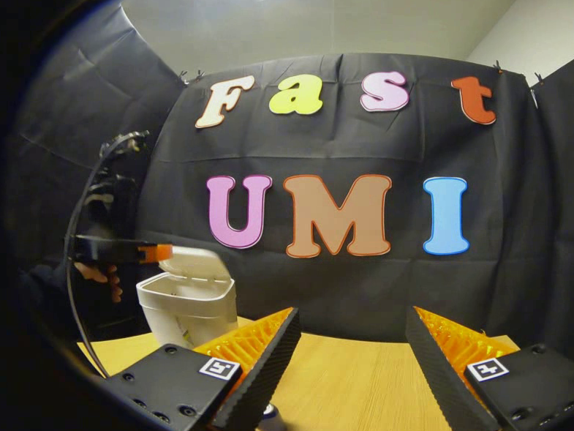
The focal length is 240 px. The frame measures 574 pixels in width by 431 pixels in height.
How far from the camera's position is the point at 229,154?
0.968m

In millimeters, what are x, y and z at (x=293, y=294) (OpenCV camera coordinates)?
(13, 310, 806)

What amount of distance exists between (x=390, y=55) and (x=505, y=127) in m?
0.659

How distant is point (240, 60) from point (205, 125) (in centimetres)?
149.2

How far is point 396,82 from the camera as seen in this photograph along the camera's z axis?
790 millimetres

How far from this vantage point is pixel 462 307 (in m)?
0.573

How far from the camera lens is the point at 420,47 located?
1.397 metres

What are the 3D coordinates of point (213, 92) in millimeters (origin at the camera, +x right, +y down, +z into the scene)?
(-448, -742, 1118)

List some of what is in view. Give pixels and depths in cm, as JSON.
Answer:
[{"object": "bin", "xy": [189, 307], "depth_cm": 39.0}, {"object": "desk", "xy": [357, 391], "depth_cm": 39.2}]

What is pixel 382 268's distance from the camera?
2.298 feet

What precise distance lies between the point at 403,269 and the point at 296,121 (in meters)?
0.743

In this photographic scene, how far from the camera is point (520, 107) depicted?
542mm

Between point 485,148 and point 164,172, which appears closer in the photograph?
point 485,148

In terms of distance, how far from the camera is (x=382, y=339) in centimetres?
67.0

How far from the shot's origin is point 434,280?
0.628 metres

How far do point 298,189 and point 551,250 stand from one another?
0.976m

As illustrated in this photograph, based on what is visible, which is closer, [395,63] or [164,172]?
[395,63]
